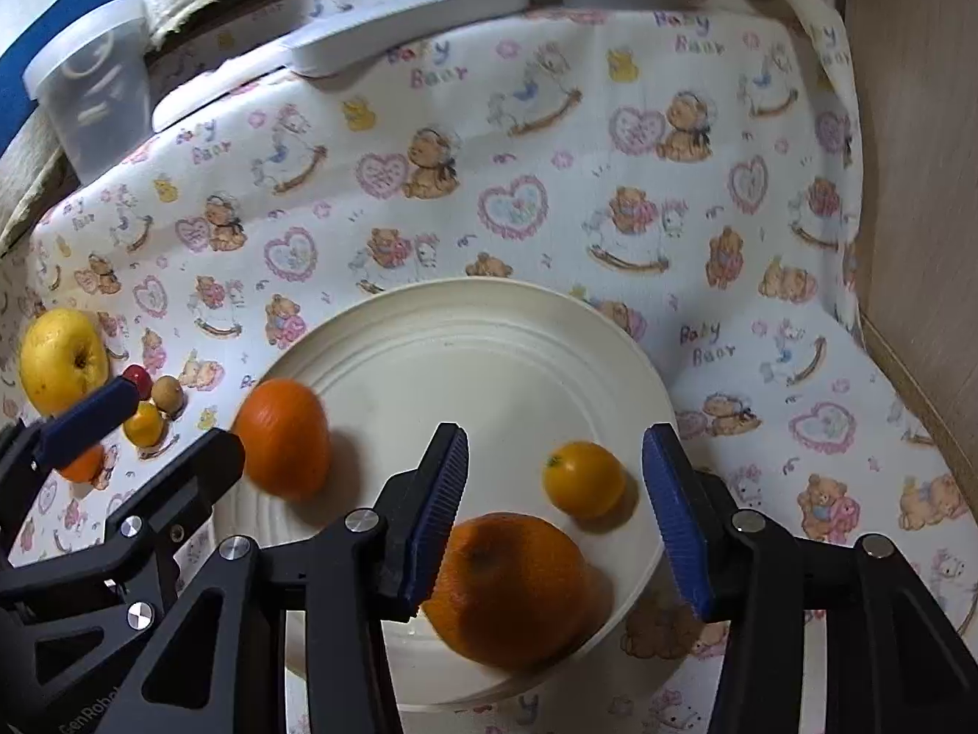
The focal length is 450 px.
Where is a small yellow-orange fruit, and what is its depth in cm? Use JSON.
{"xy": [584, 478], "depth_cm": 14.1}
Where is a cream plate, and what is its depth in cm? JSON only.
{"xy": [498, 329], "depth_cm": 22.0}
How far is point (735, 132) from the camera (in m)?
0.210
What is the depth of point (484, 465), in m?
0.173
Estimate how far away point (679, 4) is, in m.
0.197
